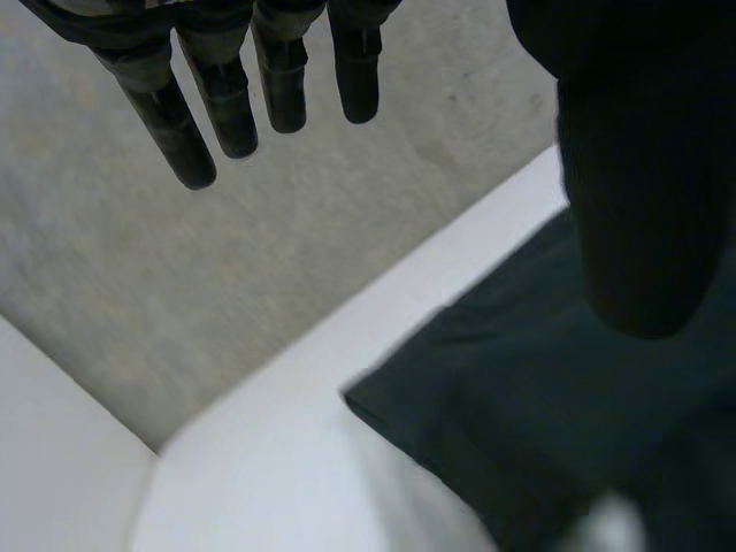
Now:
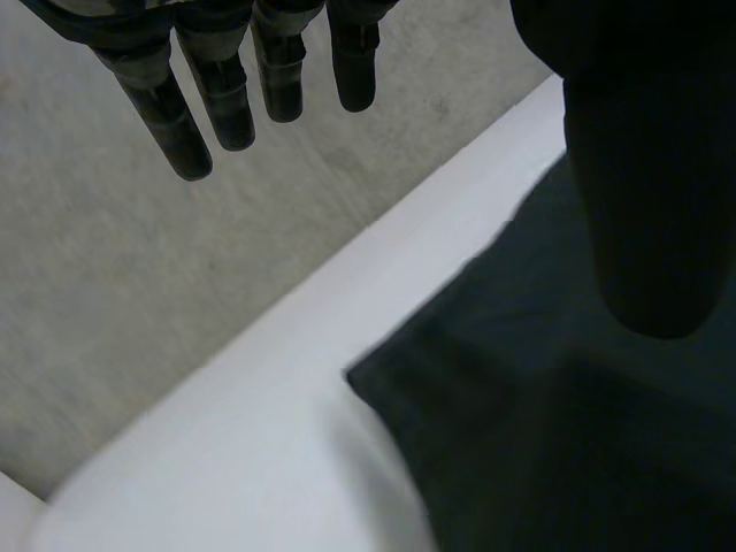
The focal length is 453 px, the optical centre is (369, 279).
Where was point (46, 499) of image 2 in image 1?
[157, 451]
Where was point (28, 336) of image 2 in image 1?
[145, 307]
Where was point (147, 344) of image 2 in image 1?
[245, 321]
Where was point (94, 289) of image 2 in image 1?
[202, 268]
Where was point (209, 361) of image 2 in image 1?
[299, 340]
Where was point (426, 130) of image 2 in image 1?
[518, 124]
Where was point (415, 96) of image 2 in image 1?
[510, 88]
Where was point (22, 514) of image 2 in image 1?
[141, 462]
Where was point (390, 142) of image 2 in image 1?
[481, 135]
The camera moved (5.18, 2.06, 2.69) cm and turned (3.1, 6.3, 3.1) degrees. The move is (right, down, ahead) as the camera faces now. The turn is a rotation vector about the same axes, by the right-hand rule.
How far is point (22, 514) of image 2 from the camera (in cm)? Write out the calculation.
Match in image 1: (141, 462)
Lens distortion: small
With the camera's turn undone = (141, 462) rotated by (-3.1, -6.3, -3.1) degrees = (80, 519)
Disparity in x = 80 - 22 = 58 px
Pixels from centre = 80 - 369 = -289 px
Depth = (focal length × move right - pixels from centre × move ahead) / disparity = (453 × 5.18 - (-289) × 2.69) / 58 = (2346.54 - (-777.41)) / 58 = 3123.95 / 58 = 53.9 cm
